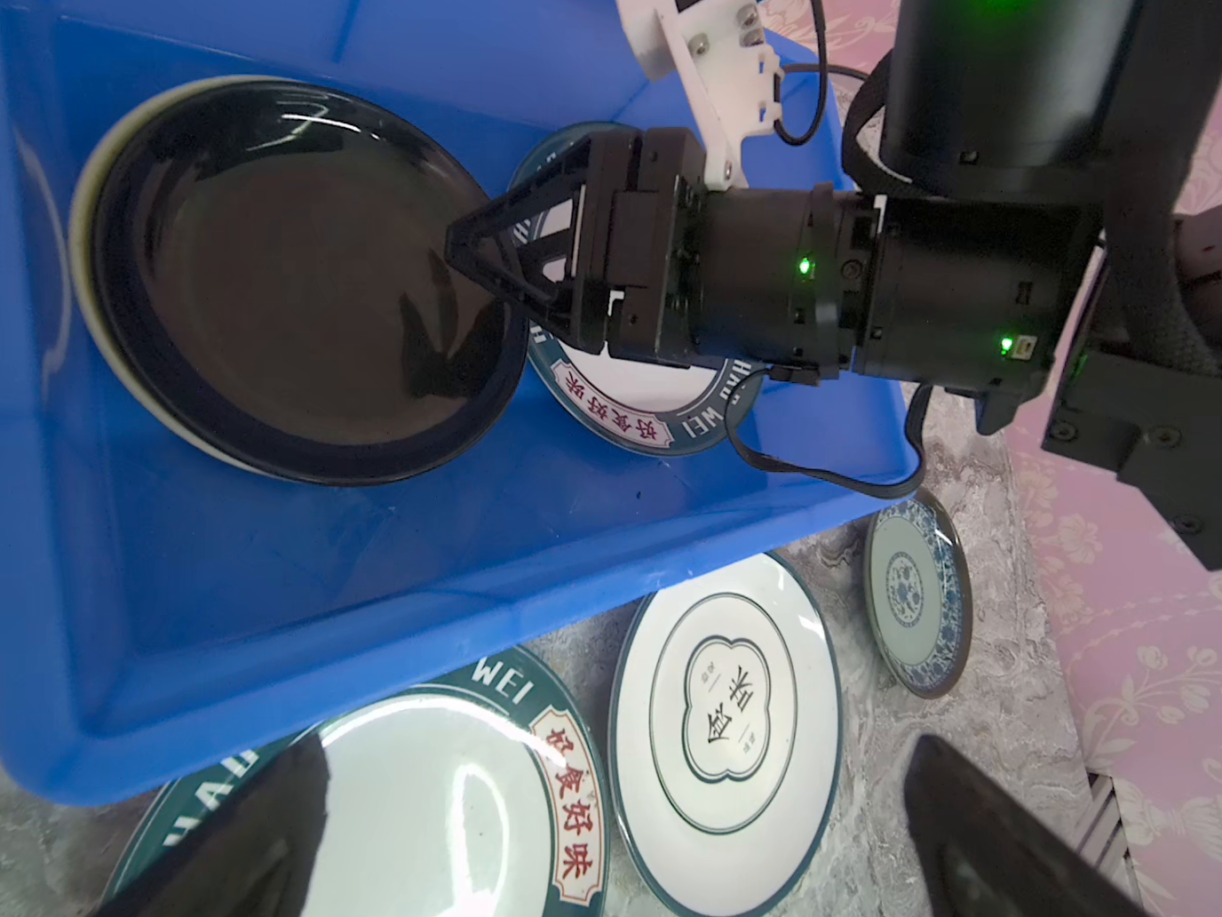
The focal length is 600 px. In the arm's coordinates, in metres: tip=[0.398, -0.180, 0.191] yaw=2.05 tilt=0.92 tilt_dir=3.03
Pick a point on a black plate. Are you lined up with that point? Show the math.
Black plate: at (286, 275)
Spot straight below the gripper: (341, 671)
Gap right in the image: about -0.037 m
Gap up in the image: about 0.137 m
Image right, in the arm's axes = (cos(yaw), sin(yaw)) = (cos(2.05), sin(2.05)) = (-0.461, 0.887)
Image up, in the arm's axes = (-sin(yaw), cos(yaw)) = (-0.887, -0.461)
Move = gap right * image right + gap up * image up = -0.037 * (-0.461, 0.887) + 0.137 * (-0.887, -0.461) = (-0.104, -0.096) m
New position = tip + move = (0.398, -0.180) + (-0.104, -0.096) = (0.294, -0.276) m
Distance to move = sqrt((-0.104)^2 + (-0.096)^2) = 0.142 m
Lined up (within 0.02 m)? 0.142 >= 0.02, so no
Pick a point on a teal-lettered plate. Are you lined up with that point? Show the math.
Teal-lettered plate: at (637, 394)
Spot straight below the gripper: (341, 671)
Gap right in the image: about 0.137 m
Gap up in the image: about 0.126 m
Image right, in the arm's axes = (cos(yaw), sin(yaw)) = (cos(2.05), sin(2.05)) = (-0.461, 0.887)
Image up, in the arm's axes = (-sin(yaw), cos(yaw)) = (-0.887, -0.461)
Move = gap right * image right + gap up * image up = 0.137 * (-0.461, 0.887) + 0.126 * (-0.887, -0.461) = (-0.175, 0.063) m
New position = tip + move = (0.398, -0.180) + (-0.175, 0.063) = (0.223, -0.117) m
Distance to move = sqrt((-0.175)^2 + 0.063^2) = 0.186 m
Lined up (within 0.02 m)? 0.186 >= 0.02, so no
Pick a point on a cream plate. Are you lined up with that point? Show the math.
Cream plate: at (79, 227)
Spot straight below the gripper: (341, 671)
Gap right in the image: about -0.095 m
Gap up in the image: about 0.131 m
Image right, in the arm's axes = (cos(yaw), sin(yaw)) = (cos(2.05), sin(2.05)) = (-0.461, 0.887)
Image up, in the arm's axes = (-sin(yaw), cos(yaw)) = (-0.887, -0.461)
Move = gap right * image right + gap up * image up = -0.095 * (-0.461, 0.887) + 0.131 * (-0.887, -0.461) = (-0.072, -0.145) m
New position = tip + move = (0.398, -0.180) + (-0.072, -0.145) = (0.326, -0.325) m
Distance to move = sqrt((-0.072)^2 + (-0.145)^2) = 0.162 m
Lined up (within 0.02 m)? 0.162 >= 0.02, so no
